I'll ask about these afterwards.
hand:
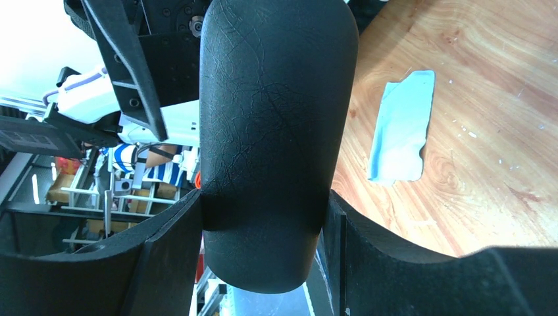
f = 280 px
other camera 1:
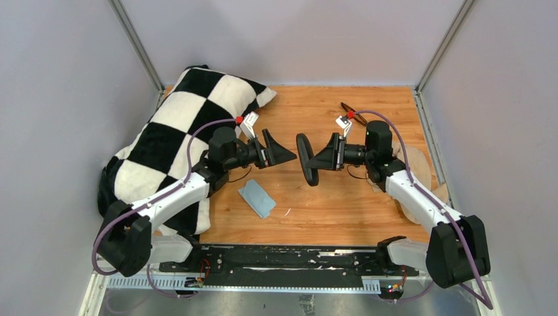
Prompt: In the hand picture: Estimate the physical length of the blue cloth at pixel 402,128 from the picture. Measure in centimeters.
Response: 14.2

